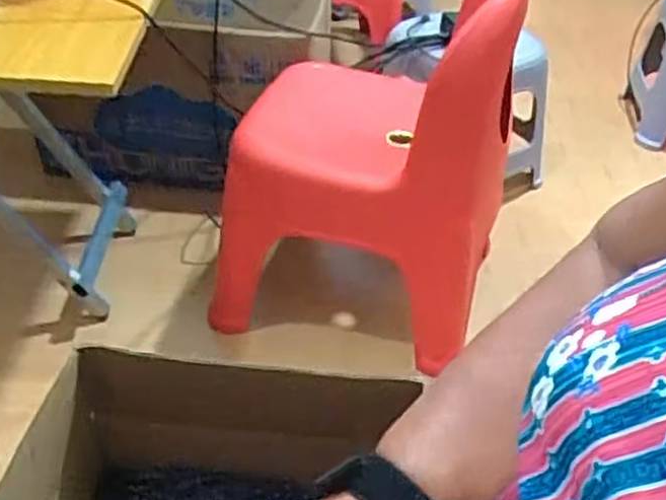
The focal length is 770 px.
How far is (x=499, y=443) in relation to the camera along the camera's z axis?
30.5cm

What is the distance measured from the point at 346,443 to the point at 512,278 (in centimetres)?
75.6

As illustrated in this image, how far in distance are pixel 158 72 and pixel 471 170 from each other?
54.0 cm

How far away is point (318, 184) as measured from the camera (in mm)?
1038

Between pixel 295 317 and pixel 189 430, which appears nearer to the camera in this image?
pixel 189 430

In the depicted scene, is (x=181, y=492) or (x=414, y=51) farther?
(x=414, y=51)

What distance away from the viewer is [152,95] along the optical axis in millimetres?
1324

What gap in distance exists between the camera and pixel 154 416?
854 mm

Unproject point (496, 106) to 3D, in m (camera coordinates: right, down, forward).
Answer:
(0.220, -0.192, 1.028)

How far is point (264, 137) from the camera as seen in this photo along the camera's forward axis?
1.038 metres

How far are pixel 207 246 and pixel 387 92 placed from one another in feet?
1.384

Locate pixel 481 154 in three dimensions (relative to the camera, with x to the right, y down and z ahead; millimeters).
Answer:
(209, -134, 1077)

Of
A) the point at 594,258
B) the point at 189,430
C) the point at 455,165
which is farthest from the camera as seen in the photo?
the point at 455,165

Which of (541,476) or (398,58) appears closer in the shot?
(541,476)

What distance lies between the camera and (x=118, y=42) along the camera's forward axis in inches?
35.87

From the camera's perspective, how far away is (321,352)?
1227 mm

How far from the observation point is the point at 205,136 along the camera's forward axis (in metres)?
1.416

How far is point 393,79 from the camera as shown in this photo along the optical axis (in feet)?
4.422

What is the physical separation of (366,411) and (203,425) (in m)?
0.192

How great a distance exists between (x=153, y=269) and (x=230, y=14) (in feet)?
1.561

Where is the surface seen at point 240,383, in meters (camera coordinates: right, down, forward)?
(-0.095, 0.138, 0.795)

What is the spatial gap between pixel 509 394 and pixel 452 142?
753mm

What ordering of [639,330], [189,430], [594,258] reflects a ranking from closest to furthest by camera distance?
[639,330]
[594,258]
[189,430]
